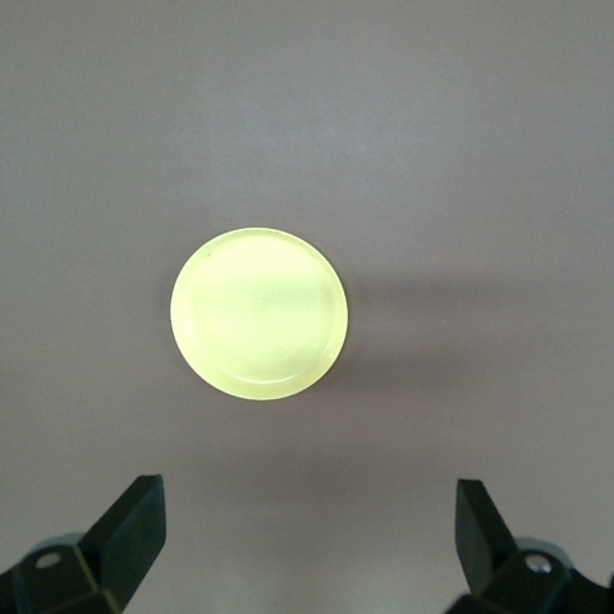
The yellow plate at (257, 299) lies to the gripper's left.
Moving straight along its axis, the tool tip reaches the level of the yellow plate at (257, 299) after 0.374m.
